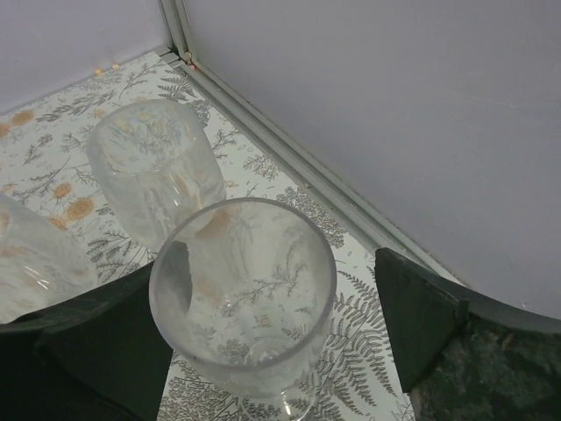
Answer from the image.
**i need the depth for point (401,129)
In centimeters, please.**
approx. 31.2 cm

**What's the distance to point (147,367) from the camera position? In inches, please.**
approx. 4.2 in

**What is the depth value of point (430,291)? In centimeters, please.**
approx. 9.5 cm

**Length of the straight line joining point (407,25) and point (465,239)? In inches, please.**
approx. 7.7 in

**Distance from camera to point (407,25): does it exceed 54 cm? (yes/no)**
no

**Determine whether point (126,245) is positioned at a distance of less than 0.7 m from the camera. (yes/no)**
yes

